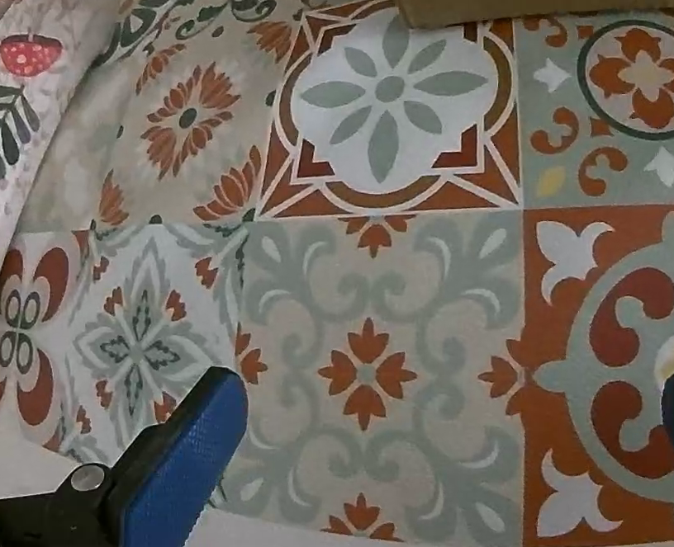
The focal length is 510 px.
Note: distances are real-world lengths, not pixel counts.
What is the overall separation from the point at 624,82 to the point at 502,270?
0.257 feet

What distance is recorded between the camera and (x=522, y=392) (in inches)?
5.08

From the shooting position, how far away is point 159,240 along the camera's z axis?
0.193m

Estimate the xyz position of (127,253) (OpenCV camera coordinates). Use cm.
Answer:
(-8.7, -0.6, 19.8)

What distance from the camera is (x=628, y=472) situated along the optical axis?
112 millimetres

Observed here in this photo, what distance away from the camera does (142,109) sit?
0.224 meters

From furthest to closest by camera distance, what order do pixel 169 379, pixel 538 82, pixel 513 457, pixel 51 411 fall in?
pixel 51 411 > pixel 169 379 > pixel 538 82 > pixel 513 457

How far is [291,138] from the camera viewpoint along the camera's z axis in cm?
18.2

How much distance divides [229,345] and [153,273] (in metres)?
0.048

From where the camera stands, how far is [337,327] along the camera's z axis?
15.5cm

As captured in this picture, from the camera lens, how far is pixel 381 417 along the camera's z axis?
0.142 metres

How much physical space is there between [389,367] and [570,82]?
11.0 cm

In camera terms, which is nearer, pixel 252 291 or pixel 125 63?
pixel 252 291

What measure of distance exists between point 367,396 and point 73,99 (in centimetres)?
23.7

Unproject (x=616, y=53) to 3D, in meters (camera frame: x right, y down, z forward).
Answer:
(0.094, -0.077, 0.144)

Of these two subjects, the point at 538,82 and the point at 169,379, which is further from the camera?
the point at 169,379

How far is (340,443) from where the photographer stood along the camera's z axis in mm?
145

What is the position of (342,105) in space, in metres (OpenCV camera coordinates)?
(0.001, -0.061, 0.178)

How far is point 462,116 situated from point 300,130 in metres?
0.060

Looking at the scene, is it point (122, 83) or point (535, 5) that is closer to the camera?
point (535, 5)

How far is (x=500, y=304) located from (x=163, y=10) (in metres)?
0.241

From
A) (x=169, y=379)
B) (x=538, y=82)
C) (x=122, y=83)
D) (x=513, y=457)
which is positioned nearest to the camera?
(x=513, y=457)

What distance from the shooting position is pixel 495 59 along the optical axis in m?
0.161
